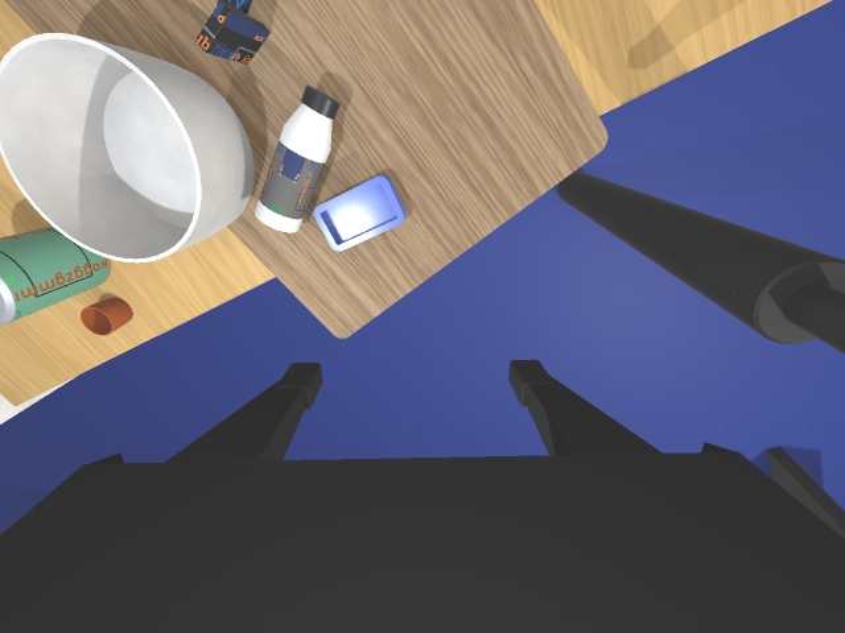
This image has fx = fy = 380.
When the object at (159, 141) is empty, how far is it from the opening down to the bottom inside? about 8.9 cm
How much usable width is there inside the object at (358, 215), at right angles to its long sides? about 3.5 cm
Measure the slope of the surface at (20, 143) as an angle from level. about 90°
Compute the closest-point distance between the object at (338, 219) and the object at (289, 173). about 0.7 cm
